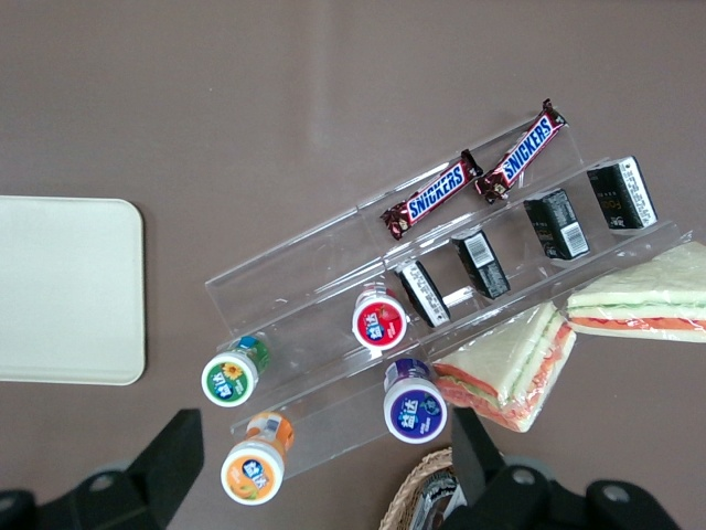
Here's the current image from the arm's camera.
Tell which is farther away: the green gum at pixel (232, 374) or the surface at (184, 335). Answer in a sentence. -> Between the green gum at pixel (232, 374) and the surface at (184, 335), the greater distance from the camera belongs to the surface at (184, 335).
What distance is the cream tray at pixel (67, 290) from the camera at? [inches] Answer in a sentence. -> The cream tray at pixel (67, 290) sits 23.8 inches from the camera.
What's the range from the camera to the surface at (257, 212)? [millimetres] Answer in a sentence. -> The z-distance from the camera to the surface at (257, 212) is 590 millimetres.
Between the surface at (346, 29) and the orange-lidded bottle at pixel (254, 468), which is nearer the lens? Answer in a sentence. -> Looking at the orange-lidded bottle at pixel (254, 468) and the surface at (346, 29), what sits nearer the lens is the orange-lidded bottle at pixel (254, 468).
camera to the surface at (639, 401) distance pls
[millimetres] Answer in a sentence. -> Looking through the camera, the surface at (639, 401) is about 593 millimetres away.
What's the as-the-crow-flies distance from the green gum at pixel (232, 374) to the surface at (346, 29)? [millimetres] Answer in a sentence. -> The real-world distance between the green gum at pixel (232, 374) and the surface at (346, 29) is approximately 462 millimetres.
